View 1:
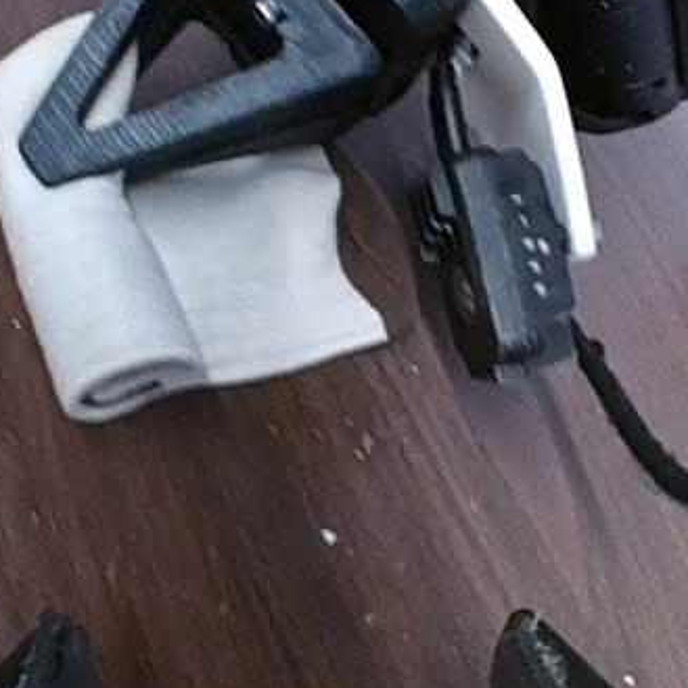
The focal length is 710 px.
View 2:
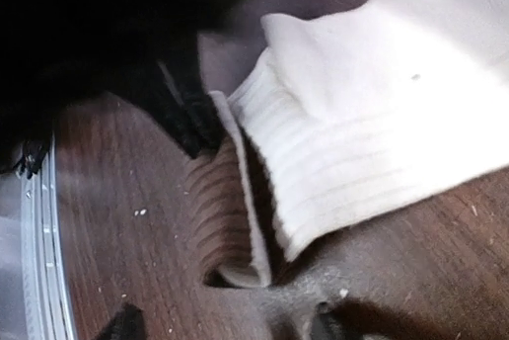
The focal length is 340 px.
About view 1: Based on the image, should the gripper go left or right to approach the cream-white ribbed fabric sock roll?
Left
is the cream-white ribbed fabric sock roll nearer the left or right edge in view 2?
Right
